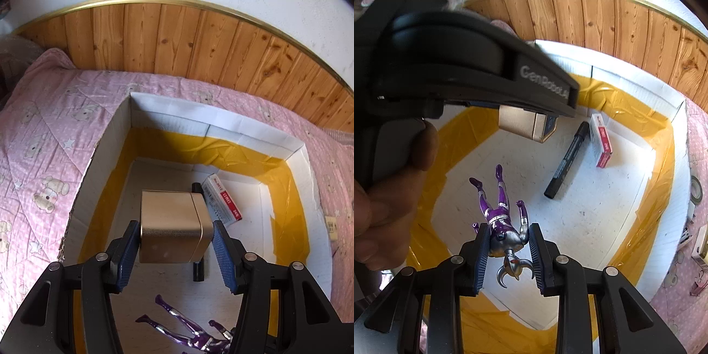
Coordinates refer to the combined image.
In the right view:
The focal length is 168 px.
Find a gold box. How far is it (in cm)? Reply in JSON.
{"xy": [528, 124], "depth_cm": 15.0}
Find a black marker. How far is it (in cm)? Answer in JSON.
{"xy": [566, 161], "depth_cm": 21.0}
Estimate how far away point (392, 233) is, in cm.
6.8
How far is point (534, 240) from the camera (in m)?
0.098
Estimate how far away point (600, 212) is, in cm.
18.5
